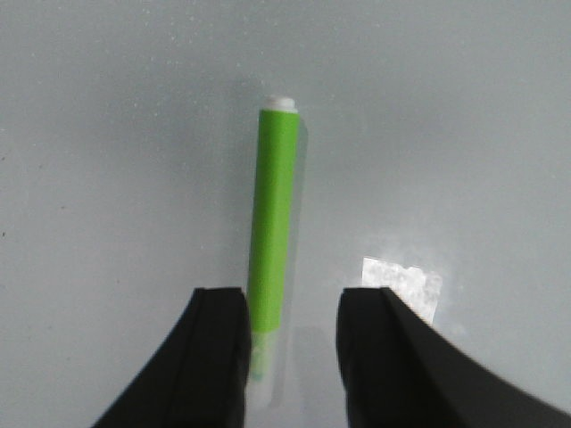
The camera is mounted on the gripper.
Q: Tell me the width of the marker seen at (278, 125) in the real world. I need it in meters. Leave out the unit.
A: 0.015
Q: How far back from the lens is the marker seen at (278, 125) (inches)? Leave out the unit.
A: 6.7
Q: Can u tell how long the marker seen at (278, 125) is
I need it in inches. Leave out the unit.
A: 5.0
